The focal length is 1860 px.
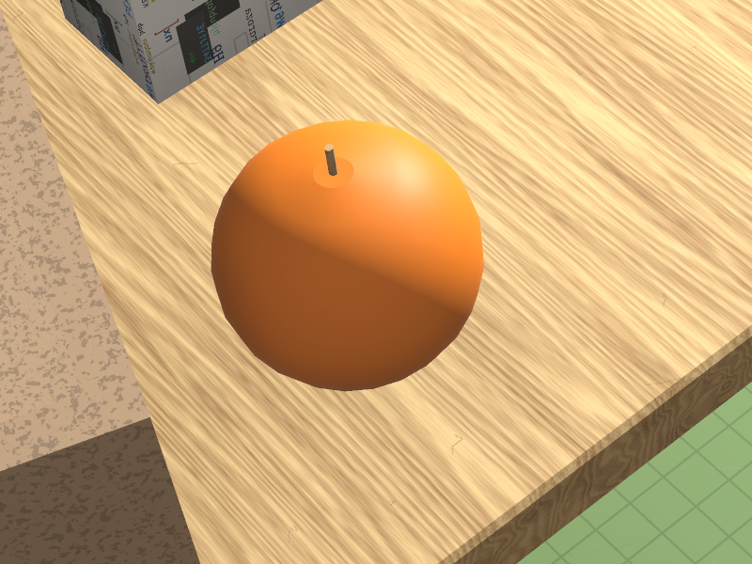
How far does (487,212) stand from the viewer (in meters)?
0.593

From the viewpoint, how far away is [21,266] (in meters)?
0.594

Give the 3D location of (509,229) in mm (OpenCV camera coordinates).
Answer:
(42, -16, 588)

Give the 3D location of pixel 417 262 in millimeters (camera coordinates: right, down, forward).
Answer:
(11, -5, 506)

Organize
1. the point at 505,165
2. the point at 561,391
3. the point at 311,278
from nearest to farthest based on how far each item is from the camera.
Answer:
the point at 311,278, the point at 561,391, the point at 505,165

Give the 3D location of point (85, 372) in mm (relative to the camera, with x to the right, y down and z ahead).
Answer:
(-65, 20, 419)

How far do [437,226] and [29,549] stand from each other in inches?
5.85

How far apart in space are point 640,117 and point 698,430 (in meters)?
0.784

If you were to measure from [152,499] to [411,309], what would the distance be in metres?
0.107

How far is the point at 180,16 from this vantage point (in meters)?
0.617

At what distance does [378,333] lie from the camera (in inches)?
20.04

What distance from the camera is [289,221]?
1.663 ft

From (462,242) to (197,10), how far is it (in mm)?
155

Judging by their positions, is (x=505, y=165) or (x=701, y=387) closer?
(x=701, y=387)

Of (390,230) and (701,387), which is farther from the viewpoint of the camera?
(701,387)

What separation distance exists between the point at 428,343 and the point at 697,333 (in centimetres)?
8.9

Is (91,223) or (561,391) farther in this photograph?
(91,223)

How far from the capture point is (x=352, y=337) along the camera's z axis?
0.509 m

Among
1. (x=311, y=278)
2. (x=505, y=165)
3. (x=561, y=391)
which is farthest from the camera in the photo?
(x=505, y=165)

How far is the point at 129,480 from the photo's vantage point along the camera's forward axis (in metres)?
0.424

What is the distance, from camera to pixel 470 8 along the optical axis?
0.651 metres

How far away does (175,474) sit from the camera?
0.543 m

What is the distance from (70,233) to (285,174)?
0.087 m
